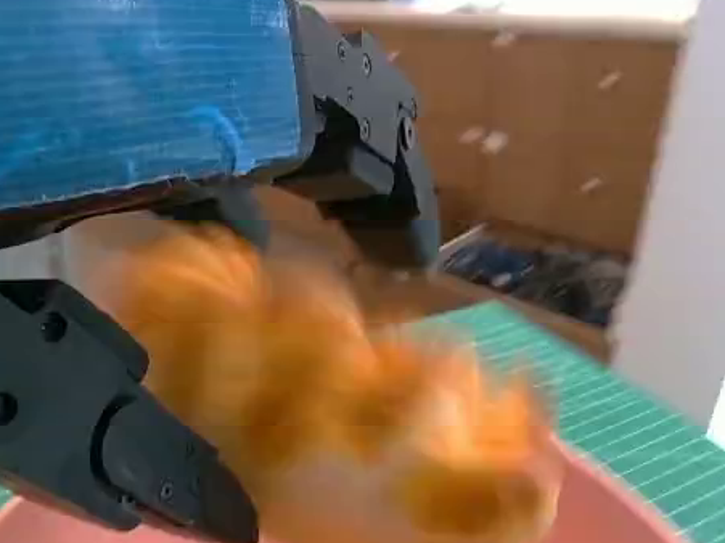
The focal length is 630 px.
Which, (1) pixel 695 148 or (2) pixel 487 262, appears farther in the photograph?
(2) pixel 487 262

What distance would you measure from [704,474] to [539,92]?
1.439m

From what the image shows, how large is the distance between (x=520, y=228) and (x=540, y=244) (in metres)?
0.075

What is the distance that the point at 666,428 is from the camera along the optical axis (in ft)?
1.227

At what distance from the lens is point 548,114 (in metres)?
1.636

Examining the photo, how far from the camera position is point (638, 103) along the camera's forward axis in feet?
4.891

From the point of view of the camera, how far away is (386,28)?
76.00 inches

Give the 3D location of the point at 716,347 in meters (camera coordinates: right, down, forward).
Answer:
(0.464, 0.101, 0.874)

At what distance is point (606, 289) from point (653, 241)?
0.677 metres

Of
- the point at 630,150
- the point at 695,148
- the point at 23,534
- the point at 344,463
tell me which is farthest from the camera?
the point at 630,150

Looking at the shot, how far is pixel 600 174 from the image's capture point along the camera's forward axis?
5.212 ft

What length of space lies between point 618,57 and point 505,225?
1.694ft

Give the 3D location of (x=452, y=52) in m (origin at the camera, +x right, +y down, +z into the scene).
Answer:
(0.246, -0.610, 1.785)

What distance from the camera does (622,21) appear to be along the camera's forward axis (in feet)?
4.813

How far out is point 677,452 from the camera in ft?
1.164

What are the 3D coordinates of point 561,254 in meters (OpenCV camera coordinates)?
(0.514, -0.044, 1.696)

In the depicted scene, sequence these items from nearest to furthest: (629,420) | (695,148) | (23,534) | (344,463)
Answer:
(344,463) < (23,534) < (629,420) < (695,148)

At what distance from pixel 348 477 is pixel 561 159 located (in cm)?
163.1

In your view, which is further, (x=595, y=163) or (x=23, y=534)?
(x=595, y=163)

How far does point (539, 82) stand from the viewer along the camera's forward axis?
1632 millimetres

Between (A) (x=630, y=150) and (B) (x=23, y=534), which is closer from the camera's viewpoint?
(B) (x=23, y=534)

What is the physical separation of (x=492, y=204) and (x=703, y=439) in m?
1.487

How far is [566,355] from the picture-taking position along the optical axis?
1.459ft
